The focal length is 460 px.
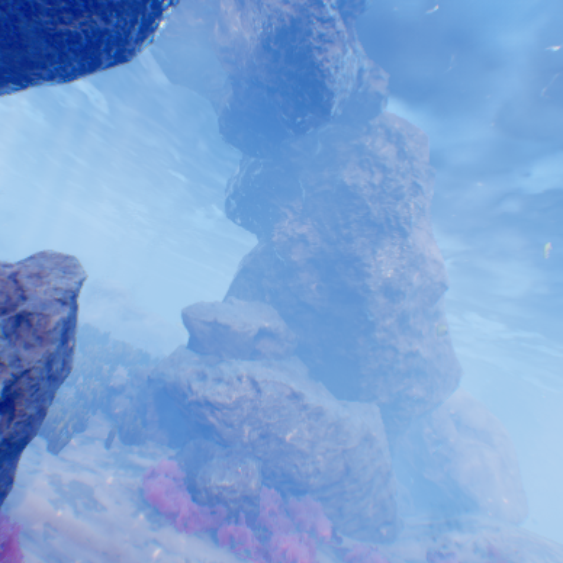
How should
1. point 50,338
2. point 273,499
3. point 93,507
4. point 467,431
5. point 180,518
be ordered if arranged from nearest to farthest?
point 50,338 → point 93,507 → point 180,518 → point 273,499 → point 467,431

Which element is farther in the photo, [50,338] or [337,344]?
[337,344]

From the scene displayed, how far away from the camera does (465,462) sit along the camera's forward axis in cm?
2219

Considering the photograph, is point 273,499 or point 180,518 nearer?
point 180,518

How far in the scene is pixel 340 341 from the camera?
16.2 m

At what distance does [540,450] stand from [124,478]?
45.1 metres

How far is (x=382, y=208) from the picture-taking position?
14917mm

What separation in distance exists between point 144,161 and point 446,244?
19.3m

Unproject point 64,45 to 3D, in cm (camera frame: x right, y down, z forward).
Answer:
(-250, -272, 494)

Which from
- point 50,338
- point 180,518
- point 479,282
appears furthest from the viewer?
point 479,282

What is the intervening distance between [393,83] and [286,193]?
505cm

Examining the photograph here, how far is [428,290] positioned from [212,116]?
1194 cm

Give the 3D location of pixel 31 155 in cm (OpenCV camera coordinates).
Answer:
(-2256, -1138, 3966)

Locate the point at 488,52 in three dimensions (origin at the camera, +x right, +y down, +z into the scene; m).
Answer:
(5.32, -5.93, 11.60)

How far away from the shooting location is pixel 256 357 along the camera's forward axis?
51.4ft

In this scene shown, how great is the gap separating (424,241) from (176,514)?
1166cm

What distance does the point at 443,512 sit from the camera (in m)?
20.3

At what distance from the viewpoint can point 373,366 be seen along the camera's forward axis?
16.2m

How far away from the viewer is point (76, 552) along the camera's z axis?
7720 mm

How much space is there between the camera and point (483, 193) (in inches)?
717

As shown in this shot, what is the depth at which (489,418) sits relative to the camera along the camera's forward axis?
24.7 meters

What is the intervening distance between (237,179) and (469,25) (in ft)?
30.2

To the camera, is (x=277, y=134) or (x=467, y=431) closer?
(x=277, y=134)
